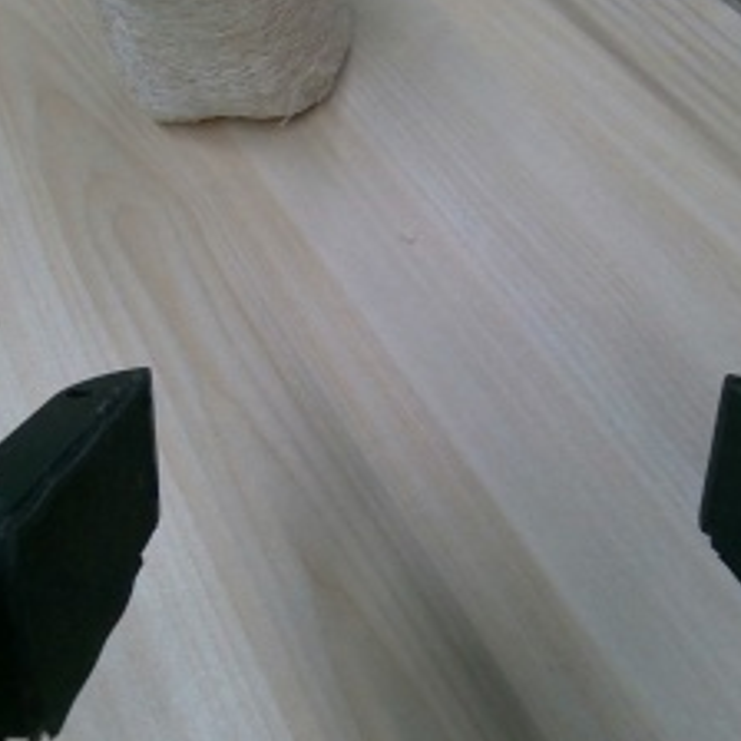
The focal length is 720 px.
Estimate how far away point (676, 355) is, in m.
0.162
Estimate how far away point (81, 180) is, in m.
0.194
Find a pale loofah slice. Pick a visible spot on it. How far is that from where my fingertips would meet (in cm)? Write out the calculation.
Where the fingertips would meet: at (416, 395), depth ≈ 11.2 cm
Pale loofah slice: at (226, 24), depth ≈ 16.3 cm
Forward = object depth − fingertip depth = 16.3 − 11.2 = 5.1 cm
Right of the fingertips ≈ -3.9 cm
Down from the fingertips ≈ -8.1 cm
Total distance = √(forward² + right² + down²) = √(5.1² + (-3.9)² + (-8.1)²) = 10.3 cm
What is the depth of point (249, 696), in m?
0.141
